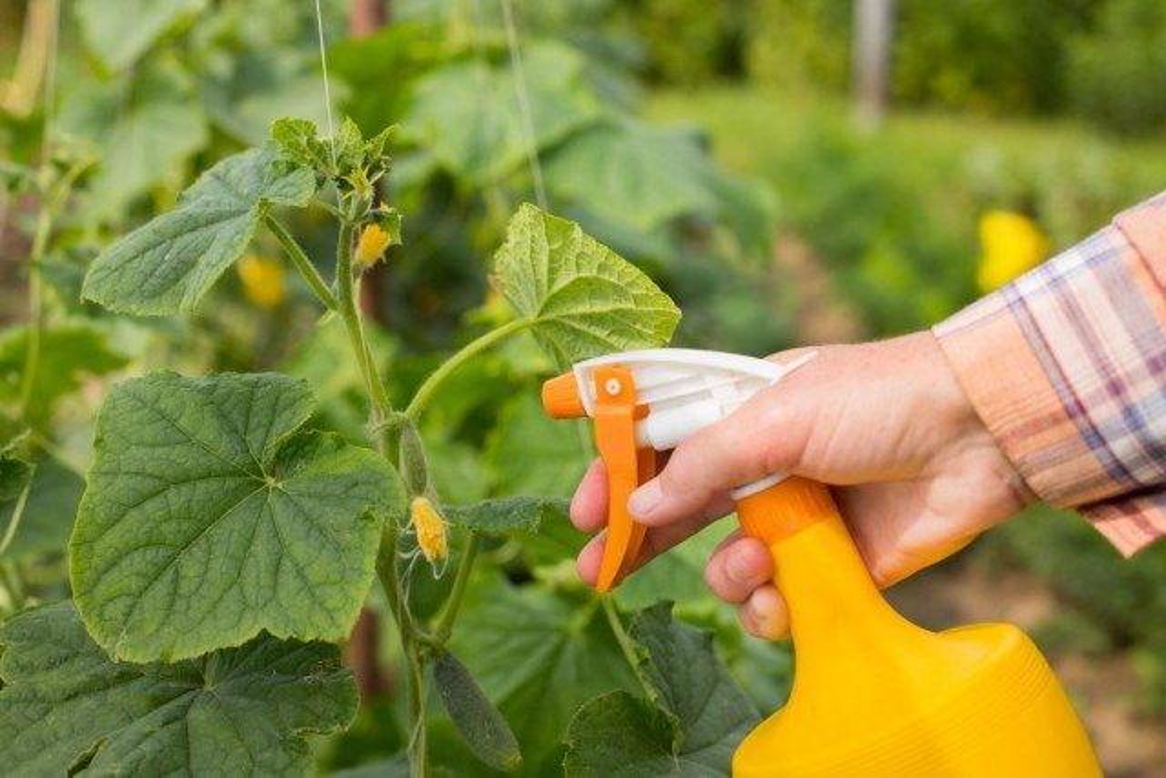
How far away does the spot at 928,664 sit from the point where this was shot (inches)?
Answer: About 33.2 in
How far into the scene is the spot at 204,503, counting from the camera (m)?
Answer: About 0.854 m
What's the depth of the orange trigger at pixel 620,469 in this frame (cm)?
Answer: About 87.4 cm
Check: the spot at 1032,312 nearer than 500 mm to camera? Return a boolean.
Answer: False
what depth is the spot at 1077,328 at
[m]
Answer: About 0.874 m
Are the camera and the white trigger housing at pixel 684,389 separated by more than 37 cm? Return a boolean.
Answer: True
